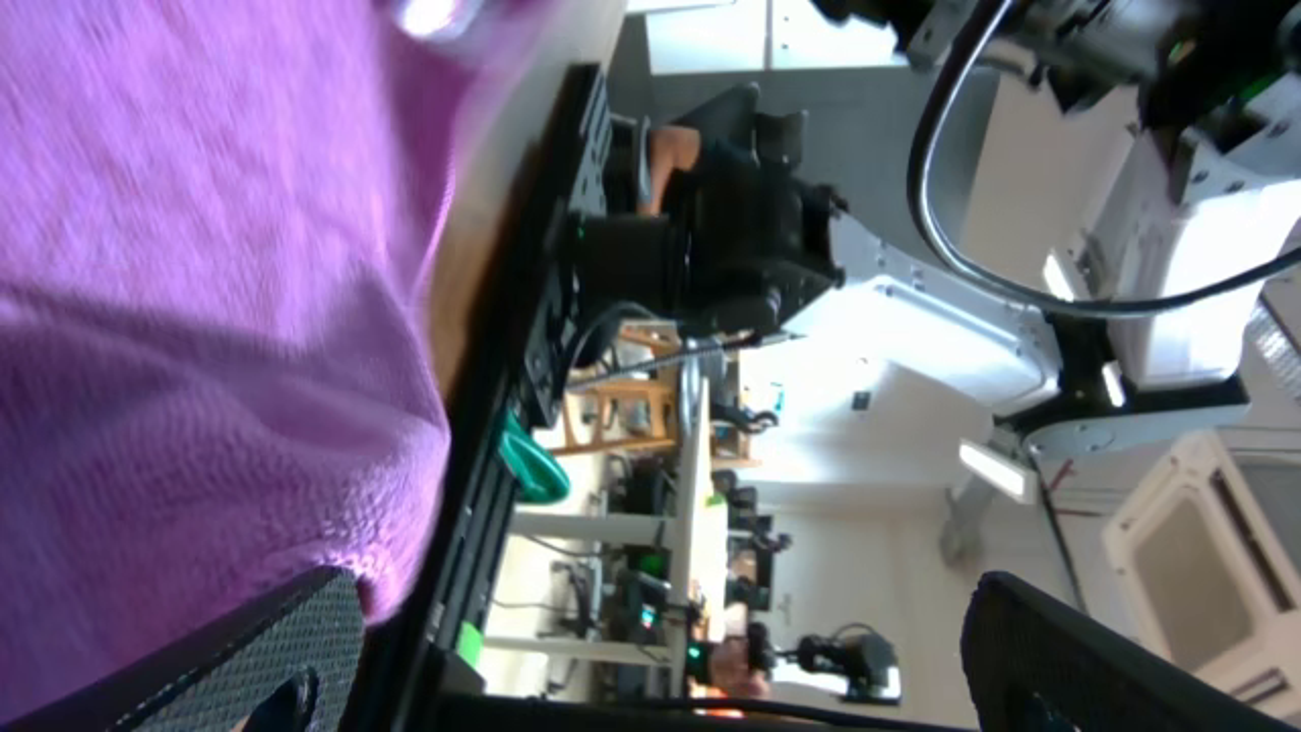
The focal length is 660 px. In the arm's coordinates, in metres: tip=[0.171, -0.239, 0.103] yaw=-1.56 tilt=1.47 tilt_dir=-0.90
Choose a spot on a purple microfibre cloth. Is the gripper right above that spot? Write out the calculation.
Purple microfibre cloth: at (228, 129)
Spot straight below the gripper: left of the image
Offset right in the image ≈ 0.040 m
Offset up in the image ≈ 0.107 m
Image right, in the arm's axes = (cos(yaw), sin(yaw)) = (cos(-1.56), sin(-1.56)) = (0.011, -1.000)
Image up, in the arm's axes = (-sin(yaw), cos(yaw)) = (1.000, 0.011)
Move = offset right · image right + offset up · image up = 0.040 · (0.011, -1.000) + 0.107 · (1.000, 0.011) = (0.107, -0.039) m
Goal = tip + move = (0.171, -0.239) + (0.107, -0.039) = (0.278, -0.278) m
Length of the move = √(0.107² + (-0.039)²) = 0.114 m
Lined up (within 0.02 m)? 0.114 ≥ 0.02, so no
